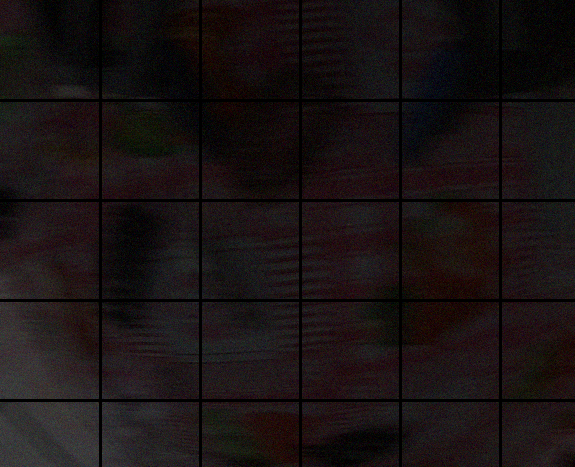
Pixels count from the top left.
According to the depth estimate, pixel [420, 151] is 93 mm from the camera.
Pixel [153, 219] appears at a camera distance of 137 mm.
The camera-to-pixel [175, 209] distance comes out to 137 mm.
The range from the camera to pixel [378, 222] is 131 mm.
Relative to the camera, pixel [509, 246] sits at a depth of 130 mm.
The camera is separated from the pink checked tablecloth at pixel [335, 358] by 151 mm.
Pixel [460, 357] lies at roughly 148 mm from the camera.
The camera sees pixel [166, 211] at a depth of 137 mm.
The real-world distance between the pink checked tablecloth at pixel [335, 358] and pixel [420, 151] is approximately 119 mm.
